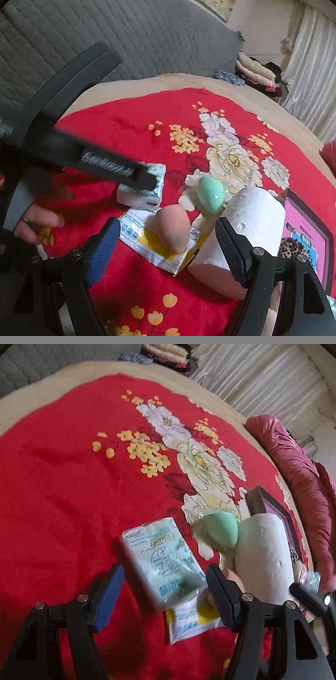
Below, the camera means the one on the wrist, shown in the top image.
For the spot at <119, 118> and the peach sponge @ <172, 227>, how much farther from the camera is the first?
~18.8 centimeters
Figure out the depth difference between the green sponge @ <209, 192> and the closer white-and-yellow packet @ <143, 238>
~4.1 centimeters
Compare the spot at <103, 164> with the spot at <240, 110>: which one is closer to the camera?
The spot at <103, 164>
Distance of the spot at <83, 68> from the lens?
~7.9 centimeters
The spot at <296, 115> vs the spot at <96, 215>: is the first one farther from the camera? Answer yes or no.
Yes
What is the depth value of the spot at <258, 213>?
~15.4 centimeters
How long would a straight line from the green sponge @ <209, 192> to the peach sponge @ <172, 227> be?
~8.6 centimeters
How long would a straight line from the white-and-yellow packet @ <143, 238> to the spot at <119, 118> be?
~27.2 centimeters
